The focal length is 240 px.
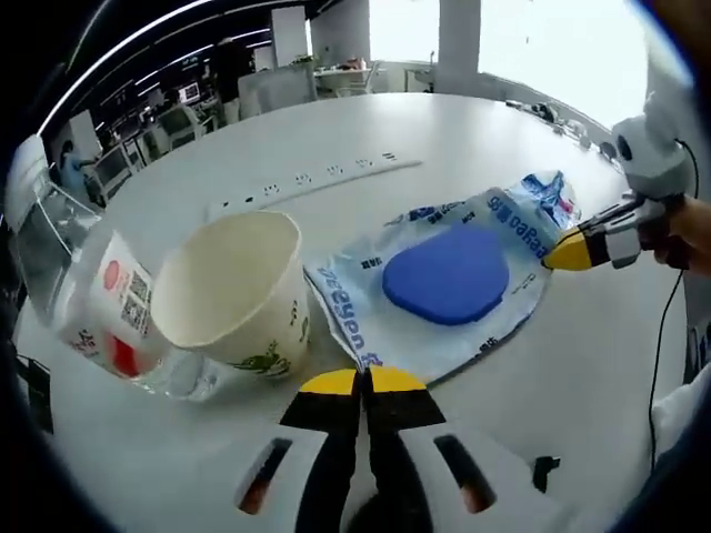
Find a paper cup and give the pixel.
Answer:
(239, 291)

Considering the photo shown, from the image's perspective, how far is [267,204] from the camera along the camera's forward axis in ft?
0.798

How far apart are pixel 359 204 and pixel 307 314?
0.487 ft

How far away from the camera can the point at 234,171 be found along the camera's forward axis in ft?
1.031

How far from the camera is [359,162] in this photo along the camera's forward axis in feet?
0.981

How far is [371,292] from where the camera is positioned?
0.157 m

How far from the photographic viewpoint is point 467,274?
16.0 cm

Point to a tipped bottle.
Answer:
[107,304]

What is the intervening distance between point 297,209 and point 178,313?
177mm

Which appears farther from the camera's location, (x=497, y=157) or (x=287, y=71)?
(x=287, y=71)

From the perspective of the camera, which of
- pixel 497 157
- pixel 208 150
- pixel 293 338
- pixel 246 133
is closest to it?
pixel 293 338

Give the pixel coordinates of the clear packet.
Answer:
(444,284)

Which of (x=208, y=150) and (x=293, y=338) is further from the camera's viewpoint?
(x=208, y=150)

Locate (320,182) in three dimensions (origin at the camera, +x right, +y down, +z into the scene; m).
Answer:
(-0.052, -0.097, 0.267)

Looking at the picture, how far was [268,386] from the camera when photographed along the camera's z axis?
0.401ft

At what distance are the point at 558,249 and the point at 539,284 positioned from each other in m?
0.037

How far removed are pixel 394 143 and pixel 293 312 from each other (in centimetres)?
34.2

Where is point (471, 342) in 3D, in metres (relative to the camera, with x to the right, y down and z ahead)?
(0.069, 0.050, 0.132)

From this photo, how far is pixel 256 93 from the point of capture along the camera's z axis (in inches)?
37.50

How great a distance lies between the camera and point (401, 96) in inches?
26.86
